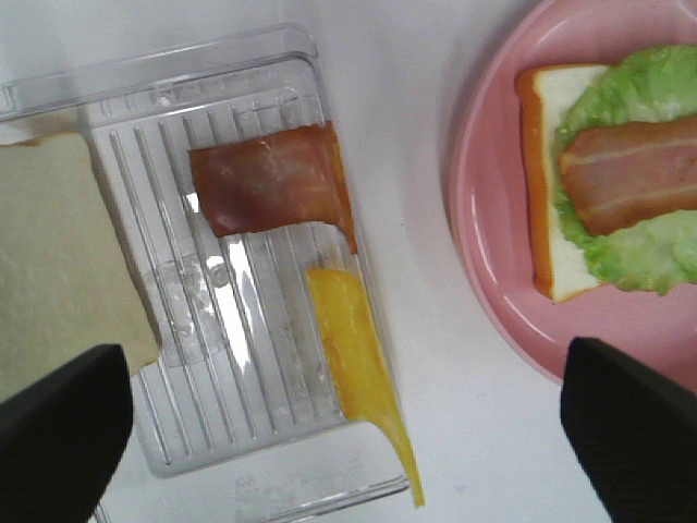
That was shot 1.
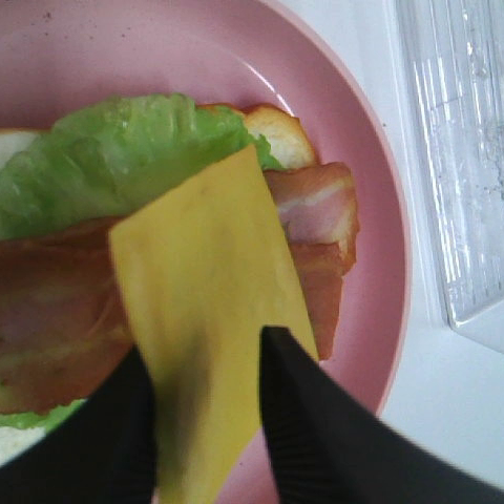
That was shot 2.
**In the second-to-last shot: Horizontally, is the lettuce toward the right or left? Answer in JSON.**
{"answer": "right"}

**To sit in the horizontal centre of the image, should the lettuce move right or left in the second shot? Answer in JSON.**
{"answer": "right"}

